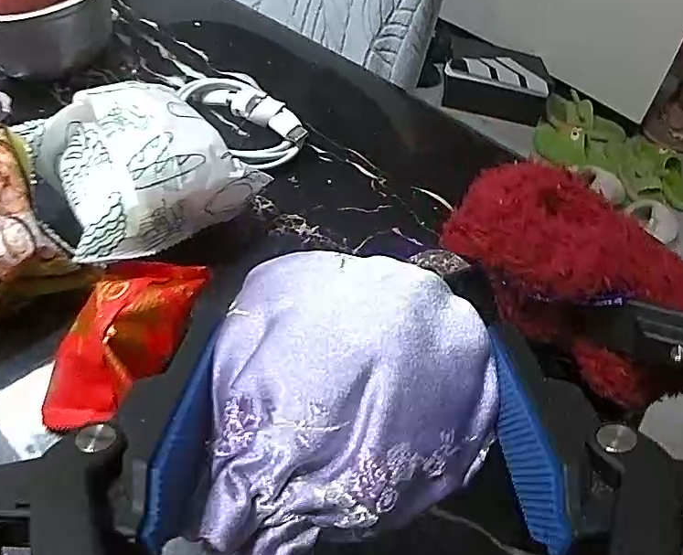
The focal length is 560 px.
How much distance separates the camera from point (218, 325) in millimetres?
109

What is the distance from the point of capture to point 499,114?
142.5 cm

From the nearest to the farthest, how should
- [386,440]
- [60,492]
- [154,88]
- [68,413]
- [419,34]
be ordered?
1. [60,492]
2. [386,440]
3. [68,413]
4. [154,88]
5. [419,34]

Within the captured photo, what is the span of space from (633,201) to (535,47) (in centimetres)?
54.5

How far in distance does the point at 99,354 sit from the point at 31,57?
19.1 centimetres

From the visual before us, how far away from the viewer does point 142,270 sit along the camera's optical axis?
19.1 centimetres

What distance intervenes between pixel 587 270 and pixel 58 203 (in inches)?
8.83

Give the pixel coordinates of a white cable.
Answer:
(244,112)

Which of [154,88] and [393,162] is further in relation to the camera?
[393,162]

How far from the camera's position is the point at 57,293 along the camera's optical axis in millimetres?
209

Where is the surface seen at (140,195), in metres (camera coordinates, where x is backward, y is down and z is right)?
(-0.187, -0.027, -0.071)

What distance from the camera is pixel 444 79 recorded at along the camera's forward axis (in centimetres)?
146.6

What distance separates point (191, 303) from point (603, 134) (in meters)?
1.519

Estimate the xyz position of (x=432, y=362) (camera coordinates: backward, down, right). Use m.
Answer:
(-0.102, 0.016, 0.017)

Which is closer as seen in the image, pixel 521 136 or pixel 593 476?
pixel 593 476

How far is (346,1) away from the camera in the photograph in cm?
41.0

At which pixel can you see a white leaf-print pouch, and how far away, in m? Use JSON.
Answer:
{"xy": [140, 175], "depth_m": 0.187}

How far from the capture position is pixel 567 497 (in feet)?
0.237

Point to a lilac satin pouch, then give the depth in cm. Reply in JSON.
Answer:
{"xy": [352, 386], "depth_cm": 9.4}

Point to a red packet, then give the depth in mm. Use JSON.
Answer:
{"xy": [115, 340], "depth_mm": 166}

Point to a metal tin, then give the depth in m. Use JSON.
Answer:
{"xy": [41, 5], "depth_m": 0.232}

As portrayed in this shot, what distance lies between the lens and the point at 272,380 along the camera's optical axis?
0.096m
